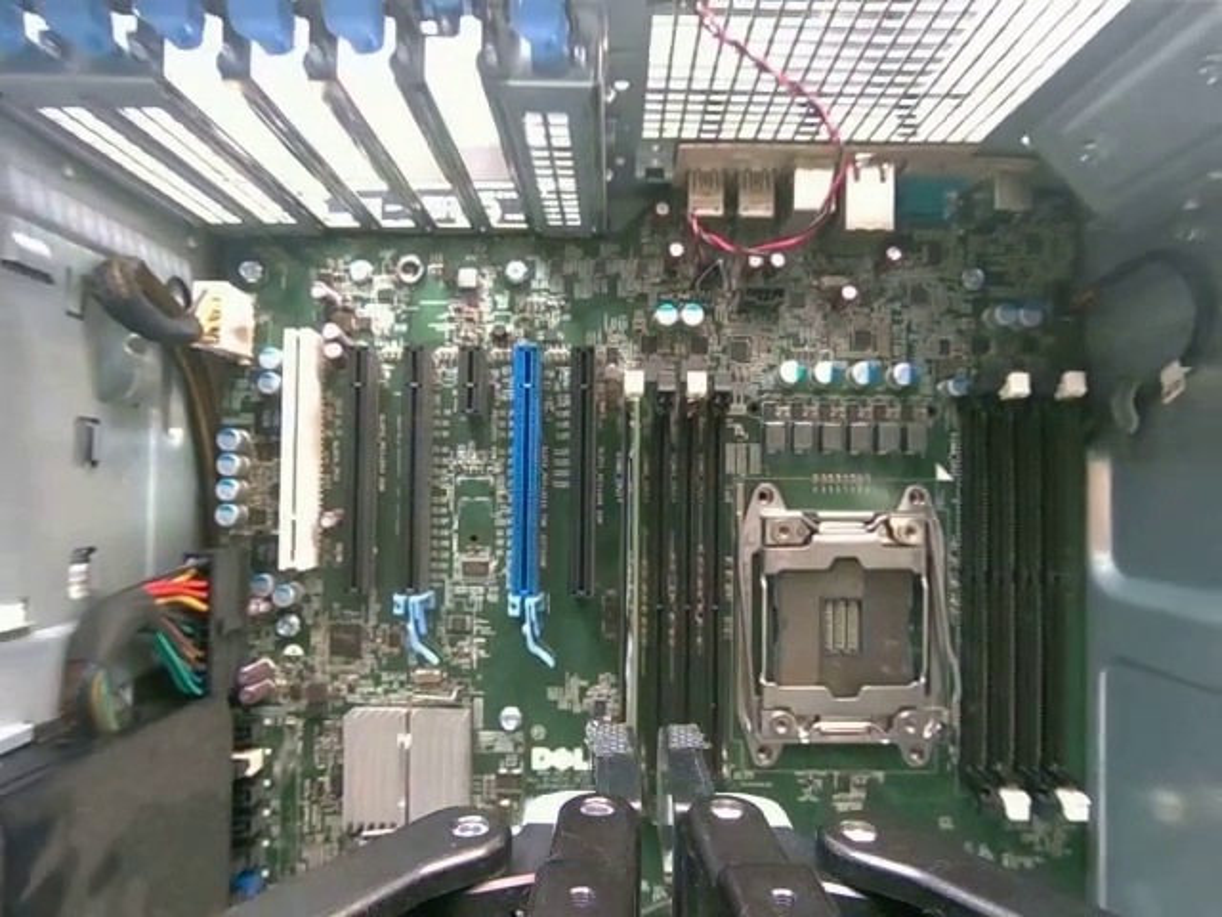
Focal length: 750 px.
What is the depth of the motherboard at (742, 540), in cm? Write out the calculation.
True span ≈ 31.1 cm
Edges: (243, 543), (1079, 539)
Span in pixels = sqrt((1079 - 243)^2 + (543 - 539)^2) = 836 px
Distance = focal length * true span / span in pixels = 750 * 31.1 / 836 = 27.9 cm
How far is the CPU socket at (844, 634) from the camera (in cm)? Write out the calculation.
True span ≈ 8.4 cm
Edges: (844, 512), (844, 744)
Span in pixels = 744 - 512 = 232 px
Distance = focal length * true span / span in pixels = 750 * 8.4 / 232 = 27.2 cm
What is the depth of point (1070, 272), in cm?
28.3
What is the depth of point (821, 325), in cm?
28.2
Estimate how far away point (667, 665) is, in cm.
27.5
